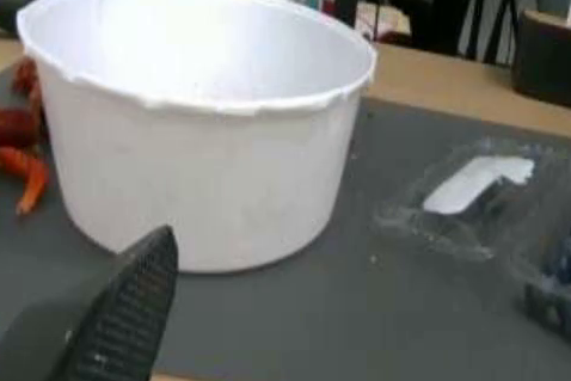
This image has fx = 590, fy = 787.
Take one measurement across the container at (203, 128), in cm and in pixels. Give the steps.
Physical size ≈ 17.4 cm
Edges: (42, 89), (344, 162)
Size in pixels = √((344 − 42)² + (162 − 89)²) = 311 px
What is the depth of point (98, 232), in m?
0.339
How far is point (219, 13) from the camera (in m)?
0.485
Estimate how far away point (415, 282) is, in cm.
37.8
